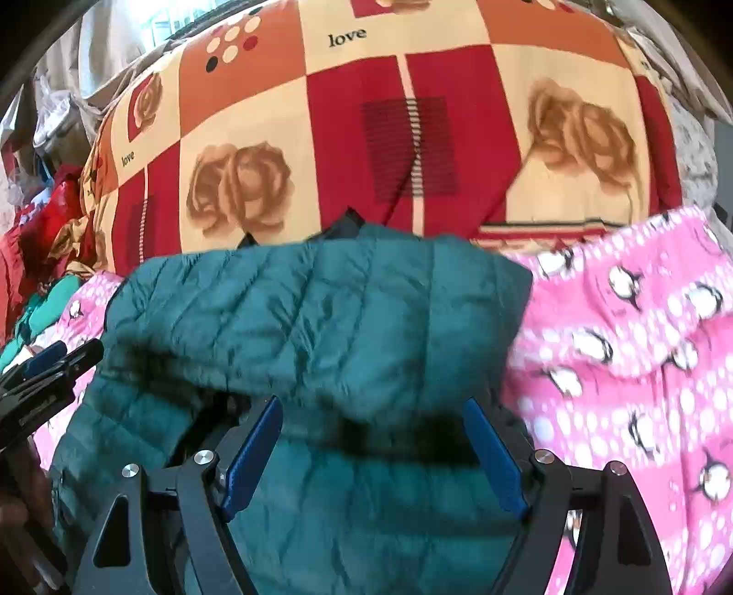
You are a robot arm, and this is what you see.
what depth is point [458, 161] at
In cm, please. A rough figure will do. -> 29 centimeters
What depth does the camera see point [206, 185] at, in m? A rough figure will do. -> 0.35 meters
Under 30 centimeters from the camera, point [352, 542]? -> yes
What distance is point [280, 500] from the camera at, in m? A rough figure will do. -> 0.14 meters
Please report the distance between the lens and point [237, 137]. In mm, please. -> 318 millimeters
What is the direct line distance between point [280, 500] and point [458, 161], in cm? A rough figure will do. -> 37 centimeters
